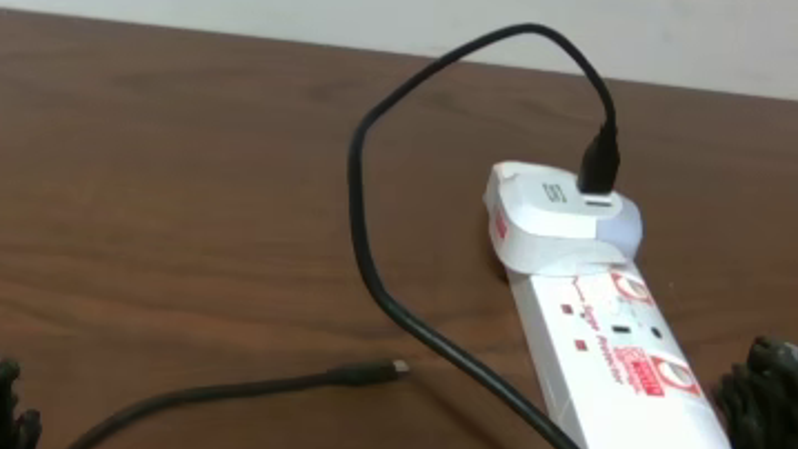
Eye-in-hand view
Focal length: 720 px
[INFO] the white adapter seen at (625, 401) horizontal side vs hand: right
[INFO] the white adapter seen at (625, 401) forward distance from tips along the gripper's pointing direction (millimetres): 149
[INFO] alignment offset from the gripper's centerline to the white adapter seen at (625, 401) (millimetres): 107 to the right, then 138 down
